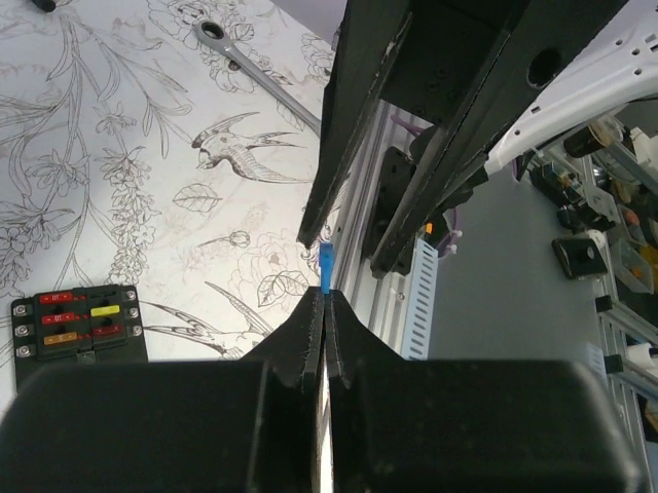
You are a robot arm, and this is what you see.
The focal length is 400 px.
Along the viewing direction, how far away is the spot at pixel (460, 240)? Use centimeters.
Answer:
About 59.9 cm
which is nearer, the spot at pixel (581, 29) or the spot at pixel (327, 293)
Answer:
The spot at pixel (581, 29)
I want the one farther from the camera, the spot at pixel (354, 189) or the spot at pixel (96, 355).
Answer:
The spot at pixel (354, 189)
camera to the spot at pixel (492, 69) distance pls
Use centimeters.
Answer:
About 11.5 cm
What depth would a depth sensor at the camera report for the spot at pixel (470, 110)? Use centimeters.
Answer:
About 12.0 cm
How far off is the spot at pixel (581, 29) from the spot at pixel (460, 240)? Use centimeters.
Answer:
About 51.3 cm
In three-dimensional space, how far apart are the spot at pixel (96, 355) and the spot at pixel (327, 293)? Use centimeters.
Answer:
About 25.7 cm
